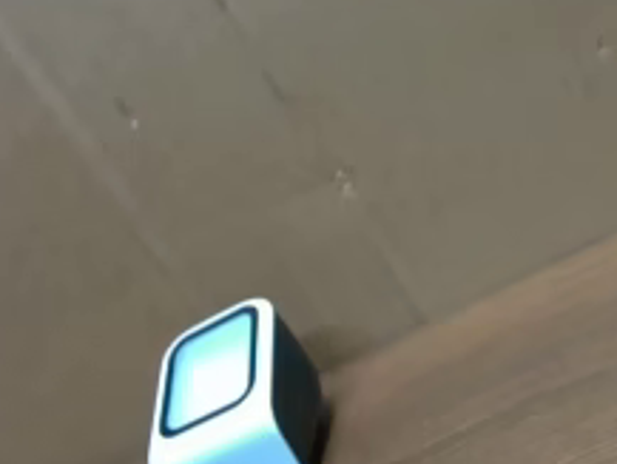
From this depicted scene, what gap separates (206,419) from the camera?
554 mm

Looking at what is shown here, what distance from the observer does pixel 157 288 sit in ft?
2.294

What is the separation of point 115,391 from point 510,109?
1.245 ft

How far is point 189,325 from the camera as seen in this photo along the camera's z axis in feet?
2.315

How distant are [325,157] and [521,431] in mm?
244

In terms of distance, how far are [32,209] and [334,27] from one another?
0.259m

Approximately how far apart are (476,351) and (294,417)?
4.76 inches

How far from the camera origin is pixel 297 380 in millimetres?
587

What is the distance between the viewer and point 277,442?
0.526 metres

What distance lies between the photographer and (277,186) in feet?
2.116

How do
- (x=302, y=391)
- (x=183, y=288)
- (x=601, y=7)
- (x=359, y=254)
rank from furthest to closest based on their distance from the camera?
(x=183, y=288) > (x=359, y=254) > (x=302, y=391) > (x=601, y=7)

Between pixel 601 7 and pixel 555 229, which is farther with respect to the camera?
pixel 555 229

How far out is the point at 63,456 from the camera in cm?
78.6

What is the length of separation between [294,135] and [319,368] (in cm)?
17.8

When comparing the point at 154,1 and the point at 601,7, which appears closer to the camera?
the point at 601,7

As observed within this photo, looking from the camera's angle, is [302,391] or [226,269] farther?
[226,269]

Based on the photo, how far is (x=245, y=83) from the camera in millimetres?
621

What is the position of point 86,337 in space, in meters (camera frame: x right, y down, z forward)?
(-0.165, 0.081, 0.731)

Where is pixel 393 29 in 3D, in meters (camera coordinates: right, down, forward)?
(0.055, -0.126, 0.585)

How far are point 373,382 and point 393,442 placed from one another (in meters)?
0.090

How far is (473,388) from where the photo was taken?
0.537 metres

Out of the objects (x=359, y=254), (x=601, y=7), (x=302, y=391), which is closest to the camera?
(x=601, y=7)

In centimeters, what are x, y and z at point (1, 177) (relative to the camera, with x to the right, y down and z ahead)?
(-21.1, -3.6, 69.0)
